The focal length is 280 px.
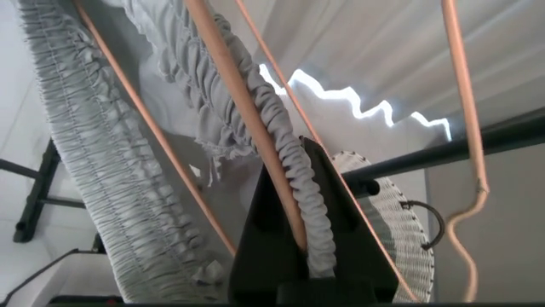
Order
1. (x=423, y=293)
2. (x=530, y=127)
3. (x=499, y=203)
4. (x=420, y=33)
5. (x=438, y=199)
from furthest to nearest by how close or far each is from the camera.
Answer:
(x=438, y=199), (x=499, y=203), (x=420, y=33), (x=423, y=293), (x=530, y=127)

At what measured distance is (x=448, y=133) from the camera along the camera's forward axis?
1483mm

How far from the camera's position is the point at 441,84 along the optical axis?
110.0cm

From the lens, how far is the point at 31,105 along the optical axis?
0.944 metres

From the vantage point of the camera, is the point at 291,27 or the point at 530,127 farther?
the point at 291,27

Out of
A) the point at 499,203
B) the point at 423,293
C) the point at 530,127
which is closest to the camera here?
the point at 530,127

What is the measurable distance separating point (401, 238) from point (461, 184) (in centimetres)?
60.9

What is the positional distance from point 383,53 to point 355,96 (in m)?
0.340

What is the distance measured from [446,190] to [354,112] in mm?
568

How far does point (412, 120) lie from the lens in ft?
4.718

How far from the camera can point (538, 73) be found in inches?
37.48

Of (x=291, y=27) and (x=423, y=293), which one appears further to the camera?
(x=291, y=27)

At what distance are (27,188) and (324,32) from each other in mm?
1121

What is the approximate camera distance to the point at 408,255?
833 mm

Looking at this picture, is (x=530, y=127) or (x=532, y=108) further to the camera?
(x=532, y=108)

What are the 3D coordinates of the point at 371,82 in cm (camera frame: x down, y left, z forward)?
(-31.1, -44.8, 120.4)

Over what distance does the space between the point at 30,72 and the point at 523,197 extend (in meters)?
1.862

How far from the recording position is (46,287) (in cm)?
63.6

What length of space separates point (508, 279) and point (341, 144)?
812 millimetres

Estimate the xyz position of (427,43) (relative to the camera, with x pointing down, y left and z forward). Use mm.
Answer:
(-368, -527, 911)

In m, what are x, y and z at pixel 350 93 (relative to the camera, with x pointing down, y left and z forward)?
(-0.288, -0.390, 1.328)

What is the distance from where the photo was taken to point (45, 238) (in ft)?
2.869

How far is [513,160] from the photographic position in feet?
3.529
